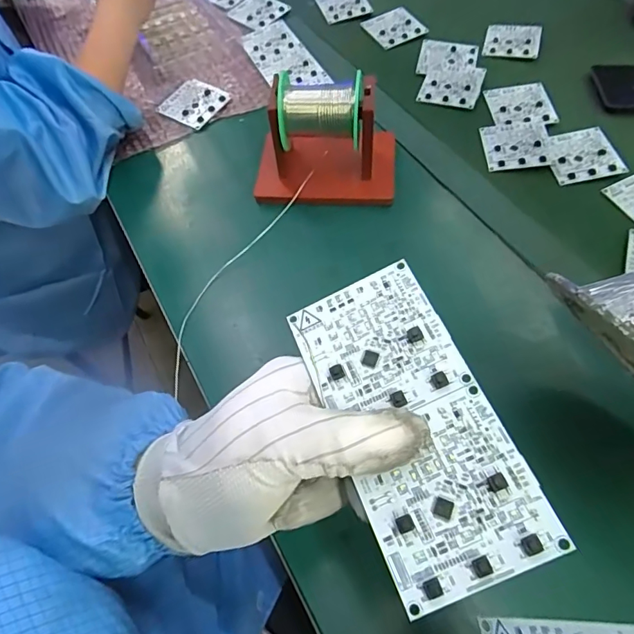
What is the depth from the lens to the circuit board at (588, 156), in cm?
49.5
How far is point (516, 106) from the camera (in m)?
0.541
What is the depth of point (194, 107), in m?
0.565
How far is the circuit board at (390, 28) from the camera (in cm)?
64.9
